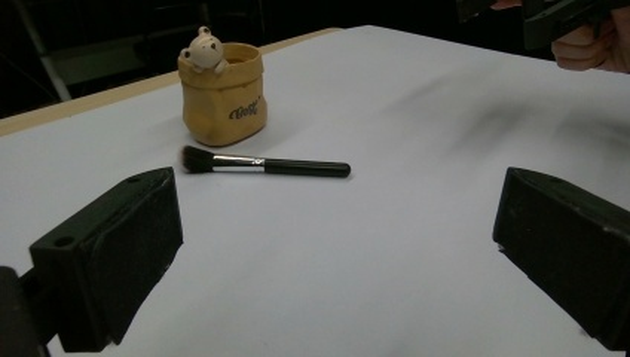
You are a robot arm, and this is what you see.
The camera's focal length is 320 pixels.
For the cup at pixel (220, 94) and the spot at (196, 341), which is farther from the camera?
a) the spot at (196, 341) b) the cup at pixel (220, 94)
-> b
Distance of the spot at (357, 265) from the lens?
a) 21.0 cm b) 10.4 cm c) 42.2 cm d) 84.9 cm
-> a
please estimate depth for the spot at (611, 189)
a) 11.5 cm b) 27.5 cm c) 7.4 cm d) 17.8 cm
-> b
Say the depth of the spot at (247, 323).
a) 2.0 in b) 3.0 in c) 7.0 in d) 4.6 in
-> c
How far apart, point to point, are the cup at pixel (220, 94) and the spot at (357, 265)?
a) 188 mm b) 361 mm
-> a
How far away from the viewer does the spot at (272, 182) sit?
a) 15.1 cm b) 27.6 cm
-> b
